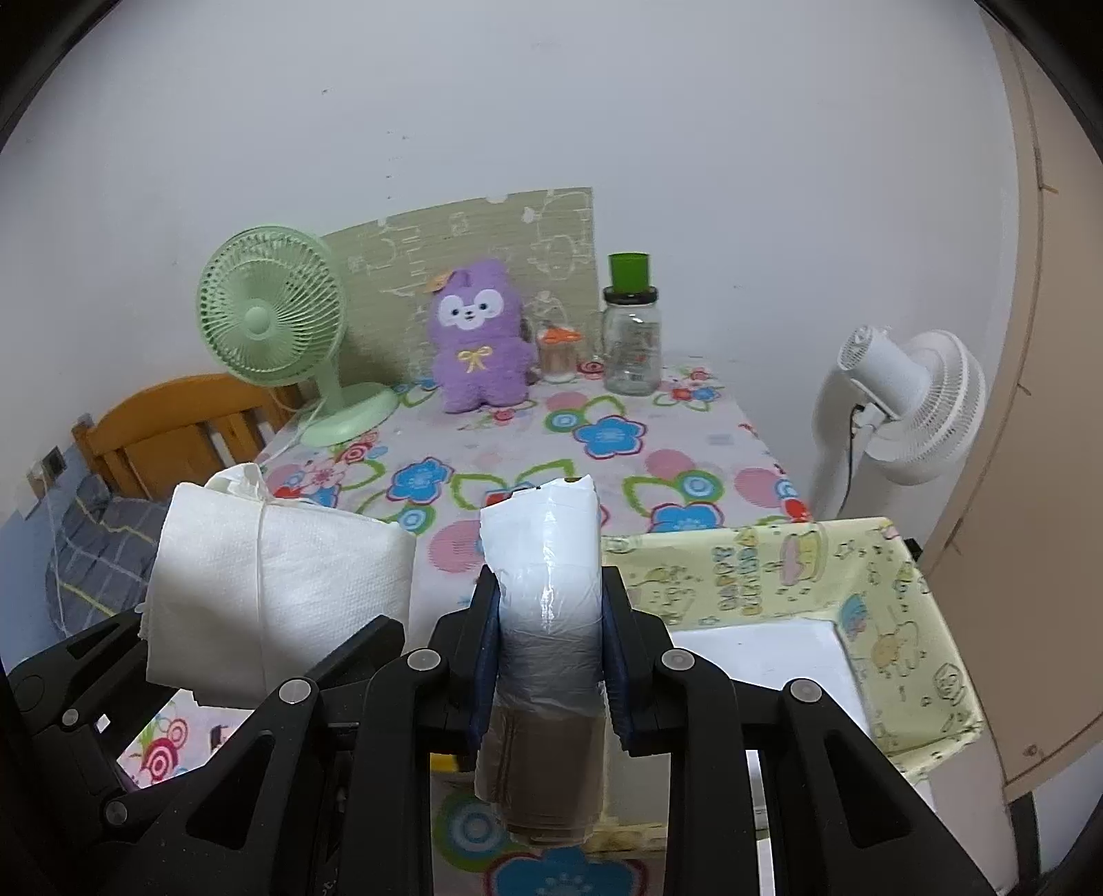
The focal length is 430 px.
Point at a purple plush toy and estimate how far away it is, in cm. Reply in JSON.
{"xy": [480, 338], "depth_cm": 53.6}
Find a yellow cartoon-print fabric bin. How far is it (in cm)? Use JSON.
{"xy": [890, 606], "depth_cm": 17.9}
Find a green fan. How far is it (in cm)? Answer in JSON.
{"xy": [276, 324], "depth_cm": 40.3}
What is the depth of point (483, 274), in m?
0.563
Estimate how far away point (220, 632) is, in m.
0.088
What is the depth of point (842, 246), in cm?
52.8
